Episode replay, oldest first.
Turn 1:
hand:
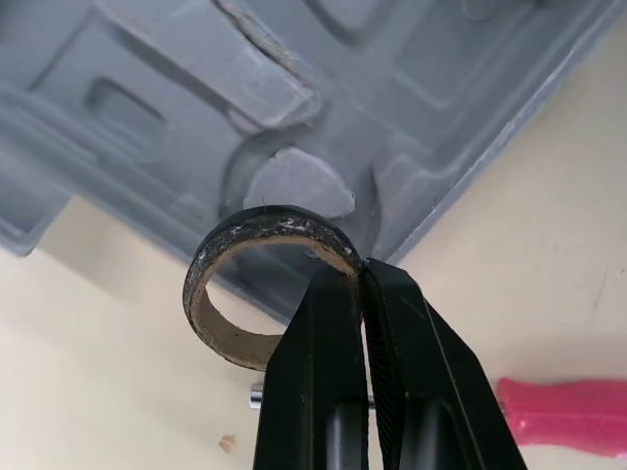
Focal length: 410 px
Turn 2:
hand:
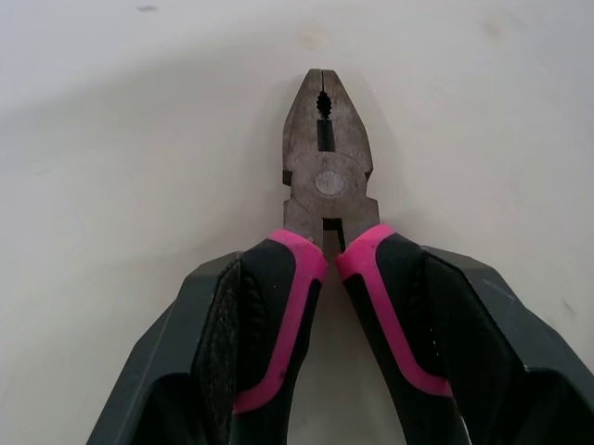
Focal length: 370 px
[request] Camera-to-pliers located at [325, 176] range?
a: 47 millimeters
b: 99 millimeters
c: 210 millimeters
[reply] b
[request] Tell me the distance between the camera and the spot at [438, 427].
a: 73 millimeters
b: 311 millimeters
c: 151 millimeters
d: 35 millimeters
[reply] a
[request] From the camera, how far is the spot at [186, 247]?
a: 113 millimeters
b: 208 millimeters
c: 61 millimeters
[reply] a
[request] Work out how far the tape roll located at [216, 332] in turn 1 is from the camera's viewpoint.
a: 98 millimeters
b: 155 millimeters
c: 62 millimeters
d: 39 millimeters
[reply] a
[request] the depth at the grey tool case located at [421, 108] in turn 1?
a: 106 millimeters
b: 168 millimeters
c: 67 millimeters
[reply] a
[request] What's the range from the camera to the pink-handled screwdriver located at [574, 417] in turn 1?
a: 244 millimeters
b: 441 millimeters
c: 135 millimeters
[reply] c
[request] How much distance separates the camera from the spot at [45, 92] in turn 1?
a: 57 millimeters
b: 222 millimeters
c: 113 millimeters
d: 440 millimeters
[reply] c
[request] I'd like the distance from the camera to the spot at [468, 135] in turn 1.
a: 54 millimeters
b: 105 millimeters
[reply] b
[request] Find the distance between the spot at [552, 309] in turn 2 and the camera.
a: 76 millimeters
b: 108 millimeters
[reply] b
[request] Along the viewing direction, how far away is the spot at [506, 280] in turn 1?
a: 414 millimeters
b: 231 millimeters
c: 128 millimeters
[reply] c
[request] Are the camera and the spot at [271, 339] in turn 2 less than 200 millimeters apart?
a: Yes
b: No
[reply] a
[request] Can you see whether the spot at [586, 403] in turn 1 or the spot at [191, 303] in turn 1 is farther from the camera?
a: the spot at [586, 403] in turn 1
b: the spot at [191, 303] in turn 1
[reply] a
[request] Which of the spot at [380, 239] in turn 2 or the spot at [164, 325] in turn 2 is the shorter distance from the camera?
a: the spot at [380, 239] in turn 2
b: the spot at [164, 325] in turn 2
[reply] b
